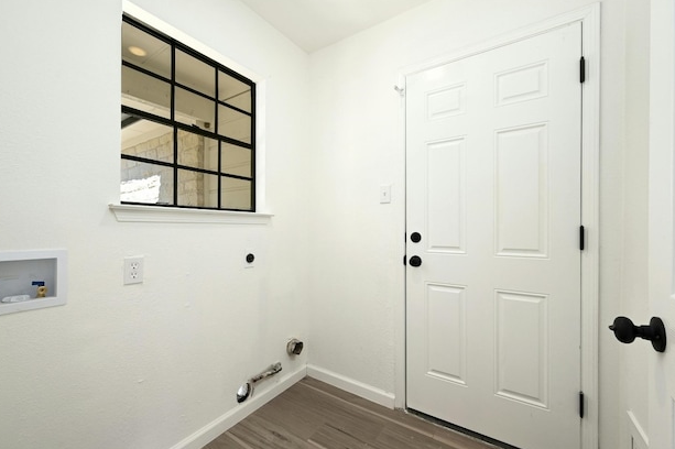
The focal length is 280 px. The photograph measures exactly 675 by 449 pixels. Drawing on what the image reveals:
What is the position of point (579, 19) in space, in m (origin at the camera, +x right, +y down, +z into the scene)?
(1.15, -0.97, 1.34)

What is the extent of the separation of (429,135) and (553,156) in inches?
25.0

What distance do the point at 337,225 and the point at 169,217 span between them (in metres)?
1.11

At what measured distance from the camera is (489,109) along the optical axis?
1540mm

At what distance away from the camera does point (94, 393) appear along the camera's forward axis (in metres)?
1.14

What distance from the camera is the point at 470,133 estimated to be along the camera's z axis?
5.22 ft

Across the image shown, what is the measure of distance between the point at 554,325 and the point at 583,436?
0.51 meters

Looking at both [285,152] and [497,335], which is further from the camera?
[285,152]

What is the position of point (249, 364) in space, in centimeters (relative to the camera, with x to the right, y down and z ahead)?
(-57, 91, 178)

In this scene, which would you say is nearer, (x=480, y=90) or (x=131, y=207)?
(x=131, y=207)

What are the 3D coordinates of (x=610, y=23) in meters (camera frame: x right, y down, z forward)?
(1.24, -0.91, 1.28)

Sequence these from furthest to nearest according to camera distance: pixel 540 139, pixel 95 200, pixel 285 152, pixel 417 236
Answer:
pixel 285 152, pixel 417 236, pixel 540 139, pixel 95 200

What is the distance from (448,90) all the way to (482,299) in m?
1.23

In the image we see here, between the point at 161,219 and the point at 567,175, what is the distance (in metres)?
1.99

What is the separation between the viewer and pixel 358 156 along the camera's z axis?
6.58 feet

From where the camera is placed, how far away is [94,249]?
1.15m

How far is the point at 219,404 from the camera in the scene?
5.26ft

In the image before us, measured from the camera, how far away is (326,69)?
2.19m

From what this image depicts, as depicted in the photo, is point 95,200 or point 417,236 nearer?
point 95,200

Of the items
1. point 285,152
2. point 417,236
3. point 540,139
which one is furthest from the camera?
point 285,152

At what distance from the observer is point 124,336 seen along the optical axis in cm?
123

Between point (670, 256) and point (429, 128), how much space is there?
1.36 meters

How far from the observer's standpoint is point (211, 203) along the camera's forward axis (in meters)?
1.90
